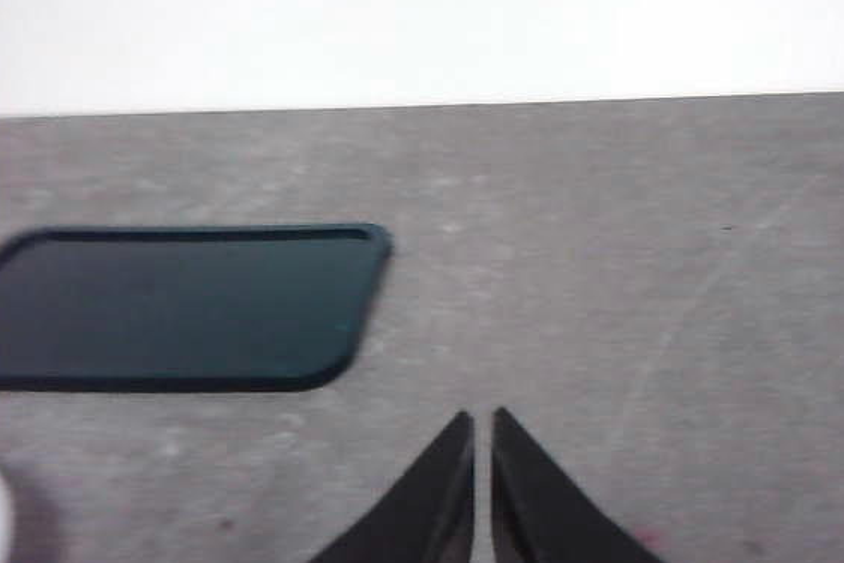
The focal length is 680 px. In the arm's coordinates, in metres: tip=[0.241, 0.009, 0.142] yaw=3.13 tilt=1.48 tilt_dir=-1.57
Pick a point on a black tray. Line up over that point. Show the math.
Black tray: at (147, 308)
Where the gripper would land: below the picture
Error right in the picture ≈ -0.202 m
Error up in the picture ≈ 0.240 m
Picture right, in the arm's axes = (cos(yaw), sin(yaw)) = (cos(3.13), sin(3.13)) = (-1.000, 0.012)
Picture up, in the arm's axes = (-sin(yaw), cos(yaw)) = (-0.012, -1.000)
Move = error right · picture right + error up · picture up = -0.202 · (-1.000, 0.012) + 0.240 · (-0.012, -1.000) = (0.199, -0.242) m
Goal = tip + move = (0.241, 0.009) + (0.199, -0.242) = (0.440, -0.233) m
Length of the move = √(0.199² + (-0.242)²) = 0.313 m
Lined up to begin with (within 0.02 m)? 0.313 ≥ 0.02, so no
